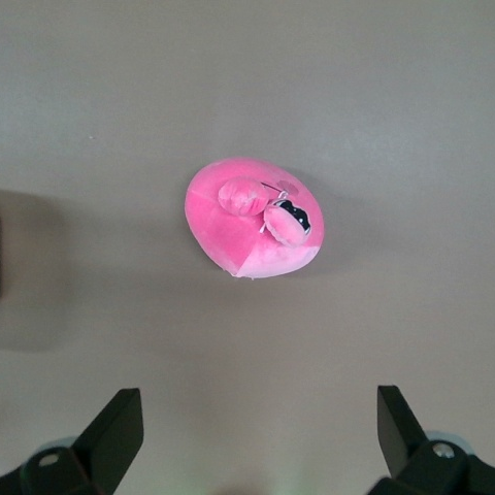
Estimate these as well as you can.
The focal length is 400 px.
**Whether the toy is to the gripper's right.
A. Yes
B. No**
B

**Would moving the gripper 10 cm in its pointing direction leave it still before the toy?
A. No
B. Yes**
B

